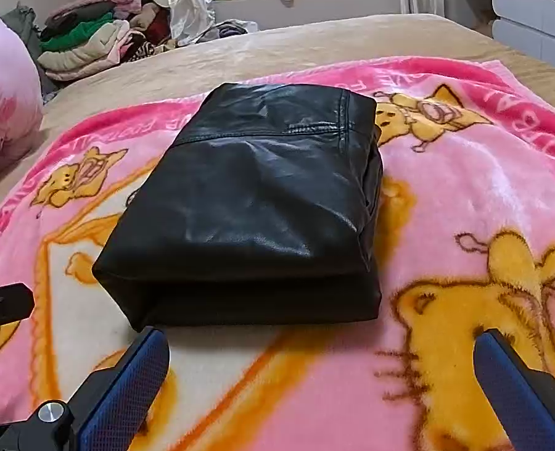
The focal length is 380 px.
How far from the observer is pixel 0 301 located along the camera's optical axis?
0.478ft

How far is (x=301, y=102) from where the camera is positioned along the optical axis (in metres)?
0.363

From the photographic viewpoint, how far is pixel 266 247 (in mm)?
228

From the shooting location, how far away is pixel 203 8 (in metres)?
2.400

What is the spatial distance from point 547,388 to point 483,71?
658mm

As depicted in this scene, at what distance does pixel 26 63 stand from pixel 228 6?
2.130m

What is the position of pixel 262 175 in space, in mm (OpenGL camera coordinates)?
(-11, 36, -271)

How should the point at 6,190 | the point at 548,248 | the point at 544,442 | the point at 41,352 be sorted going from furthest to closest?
the point at 6,190, the point at 41,352, the point at 548,248, the point at 544,442

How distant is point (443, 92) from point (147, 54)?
6.418ft

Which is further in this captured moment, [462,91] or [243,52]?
[243,52]

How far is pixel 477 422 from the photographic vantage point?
166 mm

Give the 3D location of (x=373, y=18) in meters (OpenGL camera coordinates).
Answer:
(0.391, 0.895, -1.420)

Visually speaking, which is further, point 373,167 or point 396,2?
point 396,2

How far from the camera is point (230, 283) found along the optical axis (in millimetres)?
261

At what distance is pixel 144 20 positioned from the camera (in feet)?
6.759

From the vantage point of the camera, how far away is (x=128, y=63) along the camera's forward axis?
1748 mm

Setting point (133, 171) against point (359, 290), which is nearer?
point (359, 290)

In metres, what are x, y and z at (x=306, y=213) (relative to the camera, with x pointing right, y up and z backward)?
(0.018, 0.008, -0.231)

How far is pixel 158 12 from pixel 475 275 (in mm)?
2646

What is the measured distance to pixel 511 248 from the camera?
0.251 metres

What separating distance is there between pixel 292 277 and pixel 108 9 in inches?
91.85

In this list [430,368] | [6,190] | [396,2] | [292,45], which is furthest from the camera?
[396,2]

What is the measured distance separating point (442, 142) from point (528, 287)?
249 mm
